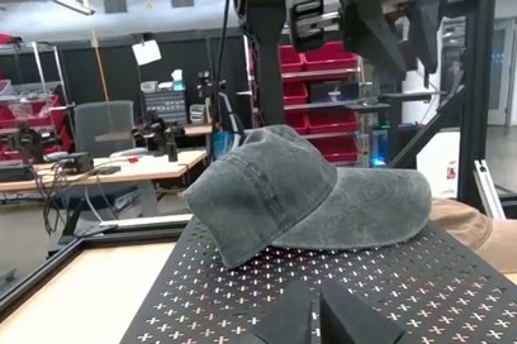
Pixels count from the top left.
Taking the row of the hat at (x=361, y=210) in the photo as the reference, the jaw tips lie below it.
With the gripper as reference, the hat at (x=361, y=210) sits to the right.
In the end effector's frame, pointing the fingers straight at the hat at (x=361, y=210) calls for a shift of 53 mm right and 38 mm down.
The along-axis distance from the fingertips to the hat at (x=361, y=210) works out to 209 mm.
